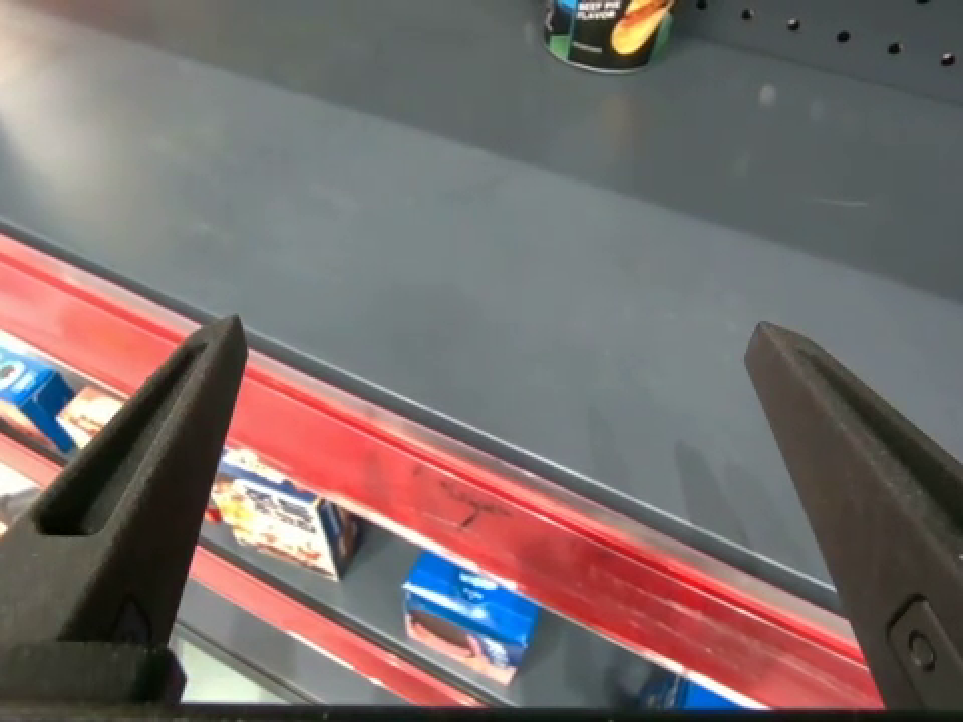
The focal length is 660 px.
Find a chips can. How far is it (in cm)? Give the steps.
Position in the image: (606, 31)
Edge pixels: (544, 36), (657, 36)
Size in pixels = 657 - 544 = 113 px
True size: about 6.2 cm
Depth = focal length * true size / size in pixels = 660 * 6.2 / 113 = 36.2 cm
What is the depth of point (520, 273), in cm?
27.3
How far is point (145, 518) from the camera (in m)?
0.082
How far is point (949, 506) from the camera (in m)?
0.082
